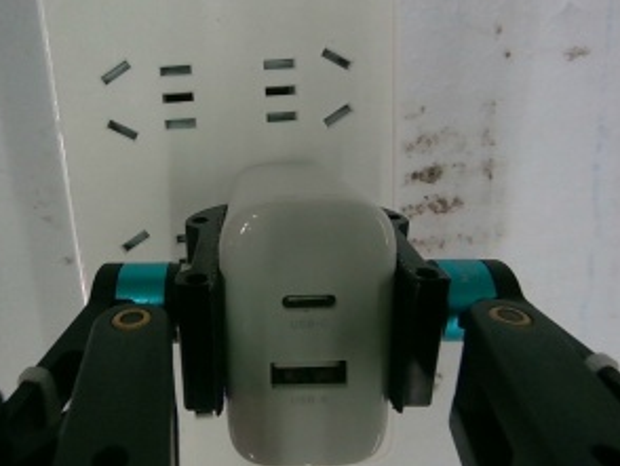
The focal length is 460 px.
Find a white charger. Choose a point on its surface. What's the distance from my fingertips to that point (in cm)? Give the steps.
Where the fingertips would meet: at (280, 243), depth ~ 11.2 cm
White charger: at (308, 243), depth ~ 7.6 cm
Ahead = object depth - fingertip depth = 7.6 - 11.2 = -3.6 cm
Right of the fingertips ~ 0.2 cm
Down from the fingertips ~ -0.2 cm
Distance = sqrt(ahead**2 + right**2 + down**2) = sqrt((-3.6)**2 + 0.2**2 + (-0.2)**2) = 3.6 cm
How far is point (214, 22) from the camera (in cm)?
10.9
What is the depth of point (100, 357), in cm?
6.2
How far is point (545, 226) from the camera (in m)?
0.16
